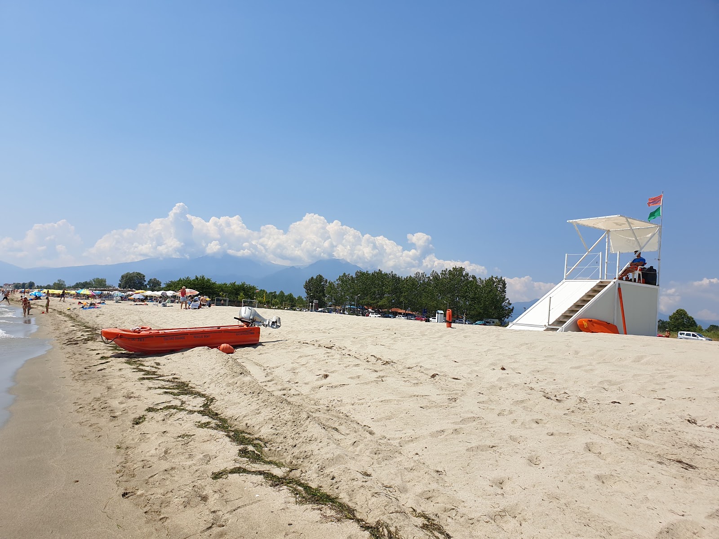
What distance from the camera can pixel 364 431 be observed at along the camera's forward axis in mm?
4578

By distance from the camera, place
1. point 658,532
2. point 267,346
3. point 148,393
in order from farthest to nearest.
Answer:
1. point 267,346
2. point 148,393
3. point 658,532

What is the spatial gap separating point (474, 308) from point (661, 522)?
219 ft

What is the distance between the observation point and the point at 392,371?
23.4 ft

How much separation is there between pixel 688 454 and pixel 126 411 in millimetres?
7415

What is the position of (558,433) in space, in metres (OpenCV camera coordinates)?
(2.27, 1.87, 4.36)

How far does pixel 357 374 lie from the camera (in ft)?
22.7

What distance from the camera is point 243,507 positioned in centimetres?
320

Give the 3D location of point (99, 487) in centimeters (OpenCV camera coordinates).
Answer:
(-256, 215, 377)

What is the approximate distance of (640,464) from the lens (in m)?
3.67

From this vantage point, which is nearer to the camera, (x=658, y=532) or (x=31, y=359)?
(x=658, y=532)

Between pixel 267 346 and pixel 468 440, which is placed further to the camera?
pixel 267 346

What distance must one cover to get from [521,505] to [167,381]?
7298 mm

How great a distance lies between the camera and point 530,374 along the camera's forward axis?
6.51 metres

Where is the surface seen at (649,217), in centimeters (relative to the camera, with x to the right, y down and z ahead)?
(1241, -224, 1638)

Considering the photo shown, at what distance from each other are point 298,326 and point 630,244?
1432cm

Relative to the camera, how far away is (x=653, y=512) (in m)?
2.96

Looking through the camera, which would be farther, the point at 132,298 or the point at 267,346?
the point at 132,298

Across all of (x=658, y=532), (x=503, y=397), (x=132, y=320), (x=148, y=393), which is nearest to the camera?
(x=658, y=532)

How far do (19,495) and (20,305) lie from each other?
8158 centimetres

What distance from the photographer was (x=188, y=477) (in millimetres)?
3811

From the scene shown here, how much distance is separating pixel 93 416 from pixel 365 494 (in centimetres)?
512

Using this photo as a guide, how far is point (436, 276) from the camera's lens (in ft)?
255
